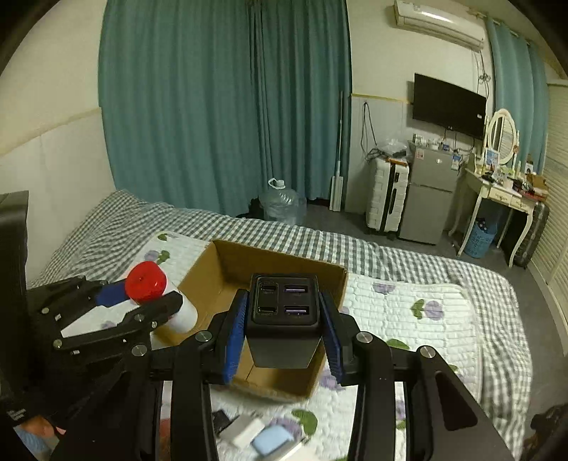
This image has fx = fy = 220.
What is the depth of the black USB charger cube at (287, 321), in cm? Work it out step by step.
Actual size: about 3.5 cm
Opposite edges: (246, 321), (320, 321)
Apparent size = 320 - 246 = 74 px
Distance from the camera = focal length * actual size / apparent size = 220 * 3.5 / 74 = 10.4 cm
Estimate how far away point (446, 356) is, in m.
0.259
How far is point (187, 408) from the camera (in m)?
0.042
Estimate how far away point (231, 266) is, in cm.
37.9
